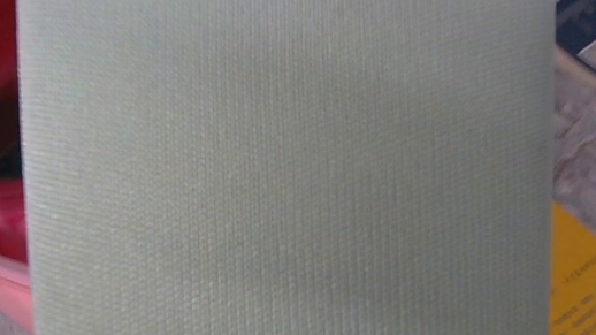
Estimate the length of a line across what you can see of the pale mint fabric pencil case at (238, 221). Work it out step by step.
Physical size ~ 6.3 cm
Edges: (29, 221), (550, 221)
Size in the image = 550 - 29 = 521 px
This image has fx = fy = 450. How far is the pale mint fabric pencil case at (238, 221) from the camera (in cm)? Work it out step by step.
Depth = focal length * physical size / size in the image = 450 * 6.3 / 521 = 5.4 cm
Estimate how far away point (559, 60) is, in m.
0.365
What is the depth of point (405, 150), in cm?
5.3
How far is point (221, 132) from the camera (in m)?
0.053
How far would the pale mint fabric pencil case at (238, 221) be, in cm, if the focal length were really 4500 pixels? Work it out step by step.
Depth = focal length * physical size / size in the image = 4500 * 6.3 / 521 = 54.4 cm
